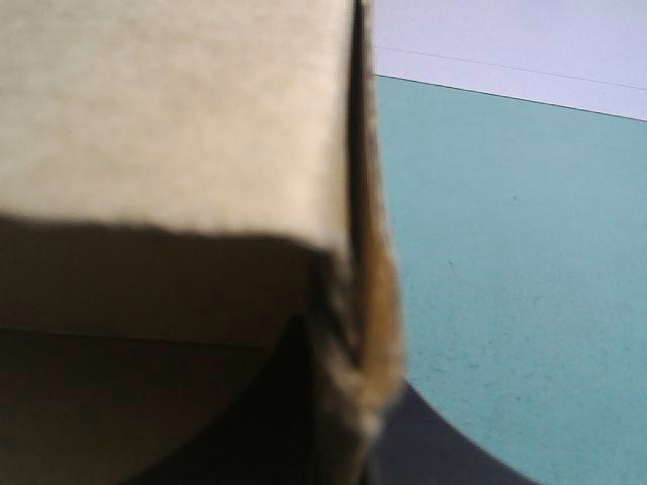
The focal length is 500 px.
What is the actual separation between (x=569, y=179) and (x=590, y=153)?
0.050 m

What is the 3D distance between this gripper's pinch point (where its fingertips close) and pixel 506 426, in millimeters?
178

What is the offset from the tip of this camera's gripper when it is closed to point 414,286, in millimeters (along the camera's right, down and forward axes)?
(56, 10, 187)

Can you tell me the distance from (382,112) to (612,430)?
0.282 m

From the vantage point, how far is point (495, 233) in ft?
1.142

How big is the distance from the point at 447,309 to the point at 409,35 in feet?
1.089

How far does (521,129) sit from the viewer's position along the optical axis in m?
0.438

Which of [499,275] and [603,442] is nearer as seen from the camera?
[603,442]

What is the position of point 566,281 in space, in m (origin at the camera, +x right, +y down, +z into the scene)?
(0.158, 0.040, 0.326)

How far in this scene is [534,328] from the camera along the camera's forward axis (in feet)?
0.977

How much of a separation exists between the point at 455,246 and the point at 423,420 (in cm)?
27.1

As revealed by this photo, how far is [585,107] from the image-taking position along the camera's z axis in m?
0.476

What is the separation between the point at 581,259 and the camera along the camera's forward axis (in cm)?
34.0

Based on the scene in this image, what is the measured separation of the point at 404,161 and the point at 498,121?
0.369 feet

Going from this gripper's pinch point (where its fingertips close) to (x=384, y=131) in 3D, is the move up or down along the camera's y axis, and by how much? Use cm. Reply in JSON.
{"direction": "up", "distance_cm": 10.5}

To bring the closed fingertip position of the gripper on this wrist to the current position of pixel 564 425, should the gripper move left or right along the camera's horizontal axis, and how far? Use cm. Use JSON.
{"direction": "right", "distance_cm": 12.4}

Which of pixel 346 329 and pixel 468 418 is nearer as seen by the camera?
pixel 346 329

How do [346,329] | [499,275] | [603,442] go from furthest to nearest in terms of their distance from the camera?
[499,275]
[603,442]
[346,329]

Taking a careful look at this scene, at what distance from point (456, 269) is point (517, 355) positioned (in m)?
0.063

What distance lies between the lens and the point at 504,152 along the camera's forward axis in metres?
0.413

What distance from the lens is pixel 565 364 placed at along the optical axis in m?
0.284

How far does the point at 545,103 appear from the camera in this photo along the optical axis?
0.476m

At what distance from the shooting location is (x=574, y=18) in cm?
53.3

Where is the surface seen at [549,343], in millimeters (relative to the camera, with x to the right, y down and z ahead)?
(132, 72, 292)

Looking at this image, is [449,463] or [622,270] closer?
[449,463]

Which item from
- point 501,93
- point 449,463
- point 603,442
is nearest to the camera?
point 449,463

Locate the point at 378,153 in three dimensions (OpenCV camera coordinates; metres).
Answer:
(0.041, -0.047, 0.358)
